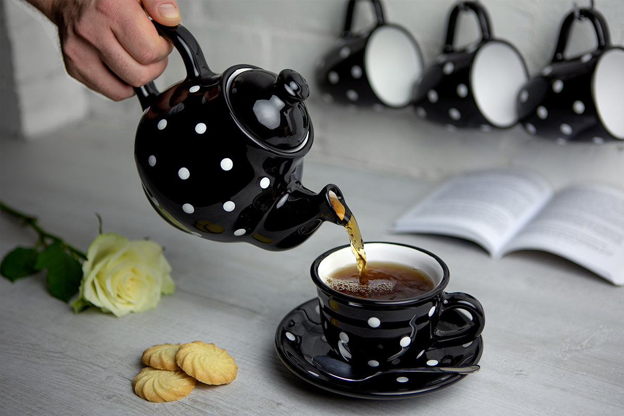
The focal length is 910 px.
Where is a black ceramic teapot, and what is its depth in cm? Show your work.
Position in the image: (230, 153)
Opposite edges: (155, 22), (301, 241)
Size in the image = √((301 − 155)² + (241 − 22)²) = 263 px
Real size ≈ 19.1 cm
Depth = focal length × real size ÷ size in the image = 910 × 19.1 ÷ 263 = 66.1 cm
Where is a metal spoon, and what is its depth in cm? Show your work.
Position in the image: (356, 375)
Opposite edges: (312, 362), (478, 371)
Size in the image = √((478 − 312)² + (371 − 362)²) = 166 px
Real size ≈ 12.2 cm
Depth = focal length × real size ÷ size in the image = 910 × 12.2 ÷ 166 = 66.9 cm
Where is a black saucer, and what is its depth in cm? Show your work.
Position in the image: (389, 385)
Opposite edges: (275, 346), (475, 363)
Size in the image = √((475 − 275)² + (363 − 346)²) = 201 px
Real size ≈ 15.0 cm
Depth = focal length × real size ÷ size in the image = 910 × 15.0 ÷ 201 = 67.9 cm
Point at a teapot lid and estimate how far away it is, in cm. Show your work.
Position in the image: (271, 106)
Opposite edges: (234, 72), (306, 140)
Size in the image = √((306 − 234)² + (140 − 72)²) = 99 px
Real size ≈ 7.1 cm
Depth = focal length × real size ÷ size in the image = 910 × 7.1 ÷ 99 = 65.3 cm
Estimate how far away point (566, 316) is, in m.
0.80
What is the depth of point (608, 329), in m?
0.77
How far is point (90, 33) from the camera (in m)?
0.71
